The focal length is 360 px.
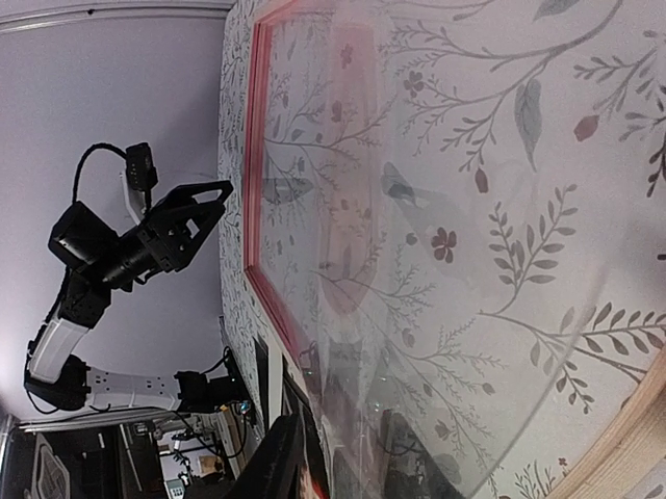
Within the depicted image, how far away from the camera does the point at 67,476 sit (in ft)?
9.854

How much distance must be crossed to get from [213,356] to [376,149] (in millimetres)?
869

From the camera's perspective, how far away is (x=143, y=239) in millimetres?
352

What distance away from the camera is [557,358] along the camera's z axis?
4.26 inches

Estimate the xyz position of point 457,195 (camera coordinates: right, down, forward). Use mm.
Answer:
(53, -23, 148)

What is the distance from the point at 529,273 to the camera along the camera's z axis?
0.119m

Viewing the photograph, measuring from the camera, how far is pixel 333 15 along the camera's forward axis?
8.63 inches

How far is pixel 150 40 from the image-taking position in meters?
0.562

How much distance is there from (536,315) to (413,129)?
0.105 m

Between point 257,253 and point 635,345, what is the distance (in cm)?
41.6

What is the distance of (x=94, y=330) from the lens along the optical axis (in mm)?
710

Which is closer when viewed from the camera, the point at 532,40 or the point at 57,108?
the point at 532,40

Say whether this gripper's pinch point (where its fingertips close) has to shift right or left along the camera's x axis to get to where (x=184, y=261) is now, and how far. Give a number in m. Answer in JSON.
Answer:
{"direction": "left", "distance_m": 0.164}

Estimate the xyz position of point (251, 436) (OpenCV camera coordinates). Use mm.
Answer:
(-192, 433, 724)

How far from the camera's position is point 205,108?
0.665 m

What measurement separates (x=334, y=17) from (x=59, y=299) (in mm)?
489

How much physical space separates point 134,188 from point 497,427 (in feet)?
1.323

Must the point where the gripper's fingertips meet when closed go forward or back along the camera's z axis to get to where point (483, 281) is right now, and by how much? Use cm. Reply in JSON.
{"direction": "forward", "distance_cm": 4.6}

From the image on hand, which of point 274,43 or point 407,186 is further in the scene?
point 274,43

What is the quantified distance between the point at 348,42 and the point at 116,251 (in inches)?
14.15

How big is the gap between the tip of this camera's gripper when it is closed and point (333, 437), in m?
0.230

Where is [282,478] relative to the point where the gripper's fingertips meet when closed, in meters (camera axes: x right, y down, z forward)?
(-0.014, 0.005, -0.019)

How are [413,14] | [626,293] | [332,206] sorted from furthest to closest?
[332,206] > [413,14] > [626,293]

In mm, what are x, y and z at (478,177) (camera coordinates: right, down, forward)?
(59, -29, 136)

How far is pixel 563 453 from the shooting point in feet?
0.337

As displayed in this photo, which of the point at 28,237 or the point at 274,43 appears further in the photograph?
the point at 28,237

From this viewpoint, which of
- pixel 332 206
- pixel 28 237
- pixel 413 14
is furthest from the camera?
pixel 28 237
